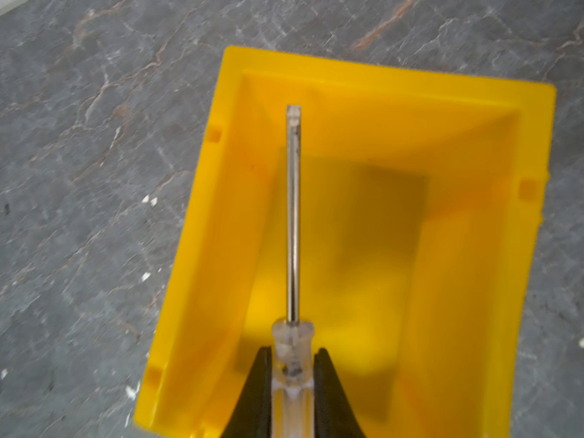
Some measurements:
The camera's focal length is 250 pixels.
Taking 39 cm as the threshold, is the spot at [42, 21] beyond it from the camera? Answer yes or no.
No.
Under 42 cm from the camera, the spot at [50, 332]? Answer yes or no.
Yes.
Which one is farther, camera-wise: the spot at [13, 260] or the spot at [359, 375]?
The spot at [13, 260].
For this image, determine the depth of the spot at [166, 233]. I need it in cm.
18.7 cm.
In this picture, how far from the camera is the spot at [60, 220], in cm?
20.5 cm.
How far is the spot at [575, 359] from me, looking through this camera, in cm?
13.2 cm.
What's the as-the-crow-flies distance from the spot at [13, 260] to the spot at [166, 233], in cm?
13.7 cm.
